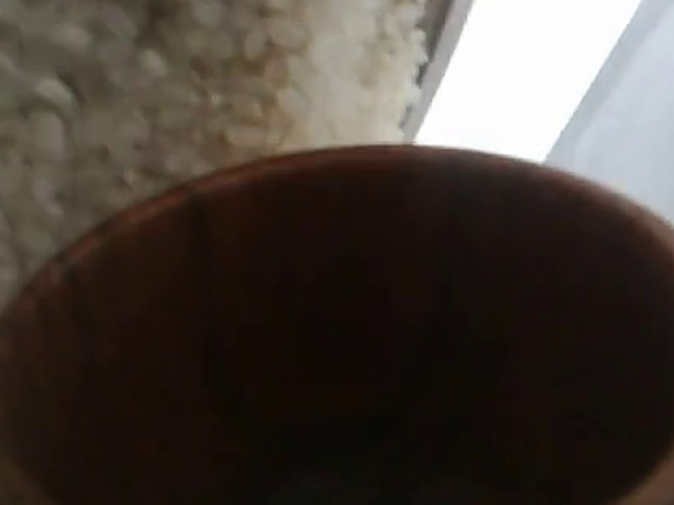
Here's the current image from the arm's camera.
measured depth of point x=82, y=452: 3.6 inches
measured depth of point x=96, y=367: 3.8 inches
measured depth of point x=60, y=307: 3.6 inches
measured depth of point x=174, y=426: 4.2 inches
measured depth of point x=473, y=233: 4.3 inches
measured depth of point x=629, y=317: 3.8 inches
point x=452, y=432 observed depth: 4.7 inches
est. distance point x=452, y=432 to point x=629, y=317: 1.4 inches
